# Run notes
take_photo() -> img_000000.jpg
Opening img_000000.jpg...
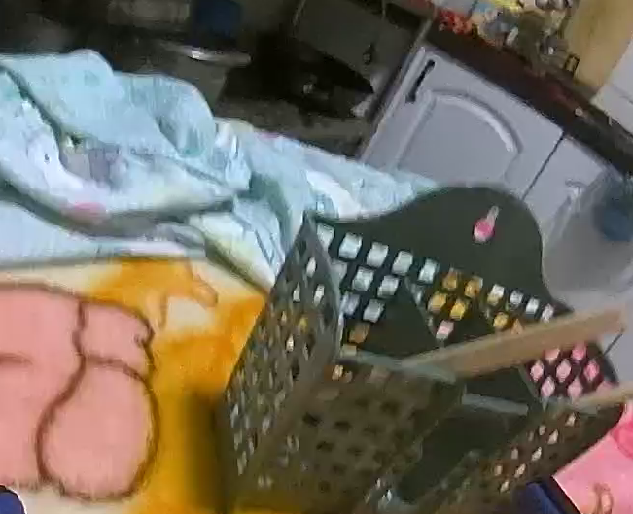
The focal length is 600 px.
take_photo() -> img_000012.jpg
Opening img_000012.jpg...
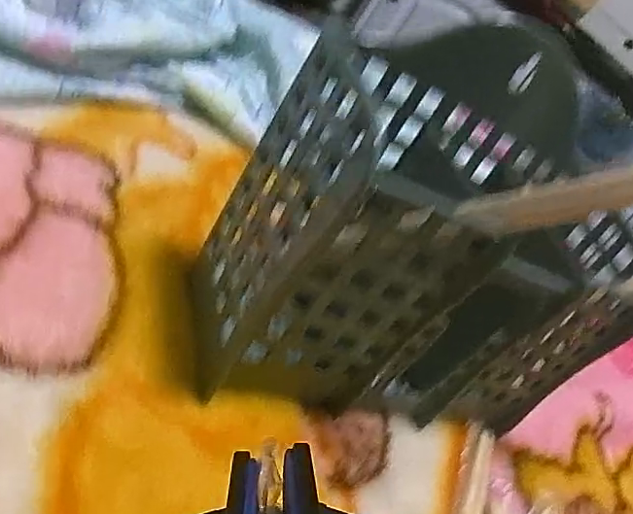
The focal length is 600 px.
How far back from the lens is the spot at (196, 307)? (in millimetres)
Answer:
238 mm
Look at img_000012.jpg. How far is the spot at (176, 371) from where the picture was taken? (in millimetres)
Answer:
210 mm
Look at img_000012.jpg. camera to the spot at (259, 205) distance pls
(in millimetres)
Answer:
208 mm
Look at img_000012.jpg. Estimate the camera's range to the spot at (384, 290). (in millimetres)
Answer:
193 mm
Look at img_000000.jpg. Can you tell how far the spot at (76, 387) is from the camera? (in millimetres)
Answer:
265 mm
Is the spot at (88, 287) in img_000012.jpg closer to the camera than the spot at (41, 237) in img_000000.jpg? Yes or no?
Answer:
yes
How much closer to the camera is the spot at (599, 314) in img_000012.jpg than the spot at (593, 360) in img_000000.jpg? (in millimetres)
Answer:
62 mm
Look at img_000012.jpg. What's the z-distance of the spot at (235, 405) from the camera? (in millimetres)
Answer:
214 mm
